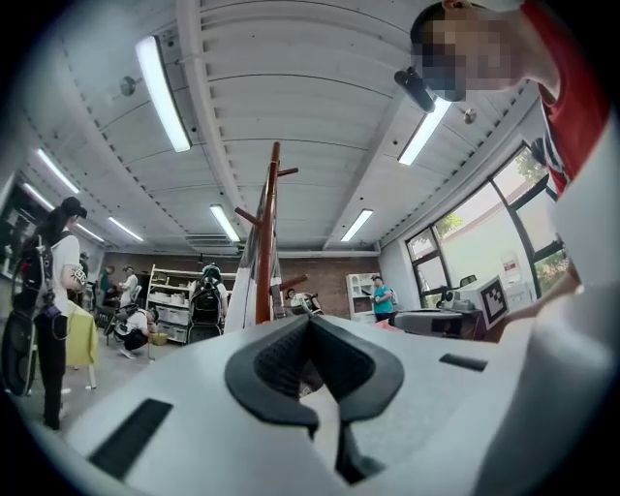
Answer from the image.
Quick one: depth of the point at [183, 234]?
around 10 ft
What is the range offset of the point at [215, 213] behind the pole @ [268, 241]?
around 6 ft
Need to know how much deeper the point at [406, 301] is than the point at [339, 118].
around 7 ft
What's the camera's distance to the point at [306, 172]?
around 7 ft
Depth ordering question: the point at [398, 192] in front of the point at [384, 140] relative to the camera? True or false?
false
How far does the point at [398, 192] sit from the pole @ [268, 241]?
around 10 ft
